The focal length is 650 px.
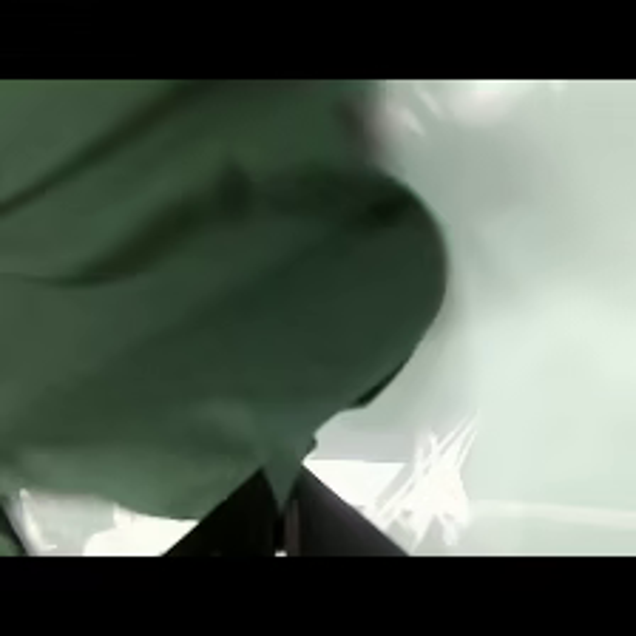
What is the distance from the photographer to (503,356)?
191 millimetres

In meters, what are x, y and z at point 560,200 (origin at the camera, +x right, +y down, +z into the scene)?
(0.070, -0.038, 0.161)

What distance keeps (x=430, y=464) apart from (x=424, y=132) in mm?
113

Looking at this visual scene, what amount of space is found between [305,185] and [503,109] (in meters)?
0.059

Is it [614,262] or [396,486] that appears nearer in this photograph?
[614,262]

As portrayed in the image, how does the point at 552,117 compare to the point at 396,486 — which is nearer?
the point at 552,117

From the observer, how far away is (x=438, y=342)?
20.2cm

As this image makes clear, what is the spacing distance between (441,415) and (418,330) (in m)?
0.033

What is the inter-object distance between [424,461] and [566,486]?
47 millimetres

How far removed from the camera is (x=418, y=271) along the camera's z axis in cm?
19.1

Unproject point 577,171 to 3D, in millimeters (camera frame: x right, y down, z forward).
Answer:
(72, -43, 155)

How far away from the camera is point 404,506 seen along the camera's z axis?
0.246 metres

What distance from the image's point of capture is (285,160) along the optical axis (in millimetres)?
191

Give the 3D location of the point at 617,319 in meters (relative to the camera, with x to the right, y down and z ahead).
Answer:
(0.087, -0.009, 0.167)

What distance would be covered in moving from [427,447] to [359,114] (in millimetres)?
112

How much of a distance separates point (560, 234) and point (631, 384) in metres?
0.045

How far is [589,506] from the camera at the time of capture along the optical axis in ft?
0.652

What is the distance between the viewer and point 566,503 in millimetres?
203

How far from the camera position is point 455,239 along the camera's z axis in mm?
183

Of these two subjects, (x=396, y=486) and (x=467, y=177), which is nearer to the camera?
(x=467, y=177)

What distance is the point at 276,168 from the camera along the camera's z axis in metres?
0.194
